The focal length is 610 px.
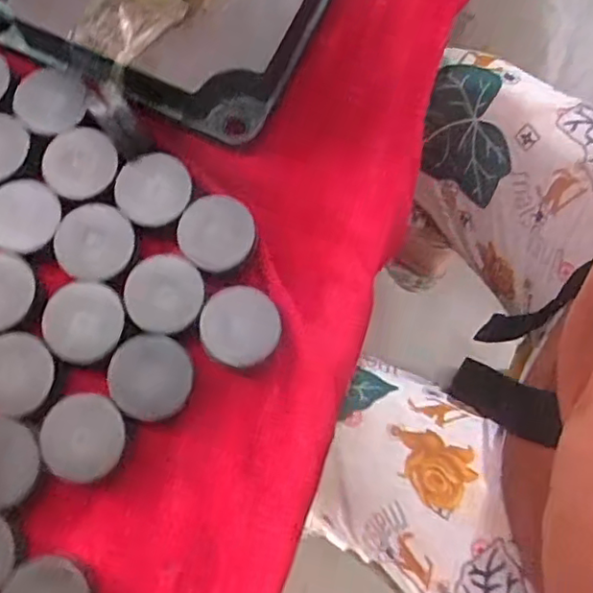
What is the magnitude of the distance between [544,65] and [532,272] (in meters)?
0.404

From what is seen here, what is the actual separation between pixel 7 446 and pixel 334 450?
20.4 cm

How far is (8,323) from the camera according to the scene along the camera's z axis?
0.814 feet

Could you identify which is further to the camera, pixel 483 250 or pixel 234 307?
pixel 483 250

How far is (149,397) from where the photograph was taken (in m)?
0.244

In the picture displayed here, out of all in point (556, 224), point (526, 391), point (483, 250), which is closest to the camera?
point (526, 391)

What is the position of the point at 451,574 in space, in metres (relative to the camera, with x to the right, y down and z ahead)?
(0.094, 0.168, 0.373)

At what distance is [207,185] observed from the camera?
274mm

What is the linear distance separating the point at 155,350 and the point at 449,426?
23.5 cm

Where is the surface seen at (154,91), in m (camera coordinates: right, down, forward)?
(-0.063, -0.091, 0.272)

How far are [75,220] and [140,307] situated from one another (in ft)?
0.155

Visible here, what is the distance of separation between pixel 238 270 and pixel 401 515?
210 millimetres

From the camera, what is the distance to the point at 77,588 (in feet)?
0.748

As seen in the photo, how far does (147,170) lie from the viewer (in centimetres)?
26.5

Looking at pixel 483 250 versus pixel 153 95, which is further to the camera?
pixel 483 250

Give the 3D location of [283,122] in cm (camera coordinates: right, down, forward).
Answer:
(-0.6, -8.1, 28.7)

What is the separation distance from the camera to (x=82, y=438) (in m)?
0.238

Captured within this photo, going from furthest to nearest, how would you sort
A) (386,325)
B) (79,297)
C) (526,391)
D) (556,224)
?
(386,325) > (556,224) > (526,391) > (79,297)

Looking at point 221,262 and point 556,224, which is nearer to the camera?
point 221,262

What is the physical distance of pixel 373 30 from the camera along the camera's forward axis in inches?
12.93

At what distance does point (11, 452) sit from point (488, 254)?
387 millimetres

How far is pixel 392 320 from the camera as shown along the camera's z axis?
1094 millimetres

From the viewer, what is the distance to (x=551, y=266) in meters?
0.457
